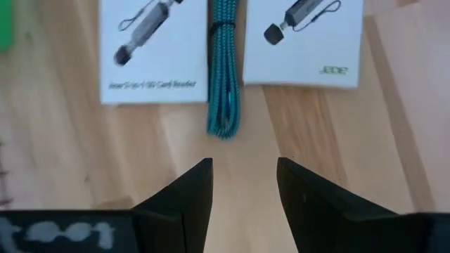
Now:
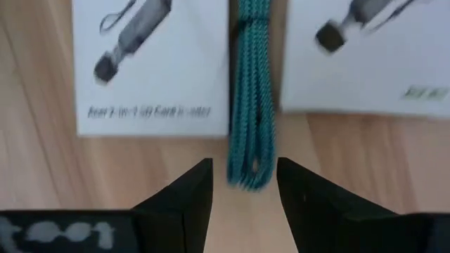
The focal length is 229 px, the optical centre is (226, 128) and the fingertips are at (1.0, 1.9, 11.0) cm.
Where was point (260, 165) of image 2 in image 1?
[229, 120]
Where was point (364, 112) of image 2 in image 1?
[298, 83]
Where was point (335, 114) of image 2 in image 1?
[280, 85]
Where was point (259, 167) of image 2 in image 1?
[228, 121]
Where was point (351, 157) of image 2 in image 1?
[293, 115]
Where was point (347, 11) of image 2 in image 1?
[284, 18]
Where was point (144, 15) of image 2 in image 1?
[150, 19]
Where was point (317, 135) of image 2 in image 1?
[269, 100]
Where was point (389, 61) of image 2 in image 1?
[310, 50]
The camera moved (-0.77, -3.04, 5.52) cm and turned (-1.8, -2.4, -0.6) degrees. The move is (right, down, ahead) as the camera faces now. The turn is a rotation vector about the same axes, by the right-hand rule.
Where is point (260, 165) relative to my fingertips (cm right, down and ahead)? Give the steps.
Same point in image 1: (229, 120)
Lens distortion: small
With the camera's turn undone = (229, 120) rotated by (1.8, 2.4, 0.6) degrees = (239, 113)
Disparity in y = 113 - 165 = -52 px
Pixels from centre = 113 - 128 = -15 px
Depth = (focal length * move down - pixels from centre * move ahead) / disparity = (229 * (-3.04) - (-15) * 5.52) / (-52) = (-696.16 - (-82.8)) / (-52) = -613.36 / (-52) = 11.8 cm
Right of the camera = (x - centre x) * depth / focal length = (260 - 226) * 11.8 / 229 = 1.8 cm
Down from the camera = (y - centre y) * depth / focal length = (165 - 128) * 11.8 / 229 = 1.9 cm
From the fingertips = (right, down, depth) - fingertips = (1.8, 1.9, 11.8) - (1.0, 1.9, 11.0) = (0.8, 0.0, 0.8) cm
Is that point where the fingertips would close? maybe
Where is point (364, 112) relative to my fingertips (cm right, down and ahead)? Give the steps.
Same point in image 1: (298, 83)
Lens distortion: small
With the camera's turn undone = (298, 83) rotated by (1.8, 2.4, 0.6) degrees = (310, 76)
Disparity in x = 310 - 364 = -54 px
Pixels from centre = 310 - 226 = 84 px
Depth = (focal length * move right - pixels from centre * move ahead) / disparity = (229 * (-0.77) - 84 * 5.52) / (-54) = (-176.33 - 463.68) / (-54) = -640.01 / (-54) = 11.9 cm
Right of the camera = (x - centre x) * depth / focal length = (364 - 226) * 11.9 / 229 = 7.2 cm
Down from the camera = (y - centre y) * depth / focal length = (112 - 128) * 11.9 / 229 = -0.8 cm
From the fingertips = (right, down, depth) - fingertips = (7.2, -0.8, 11.9) - (1.0, 1.9, 11.0) = (6.2, -2.7, 0.9) cm
Is that point where the fingertips would close? no
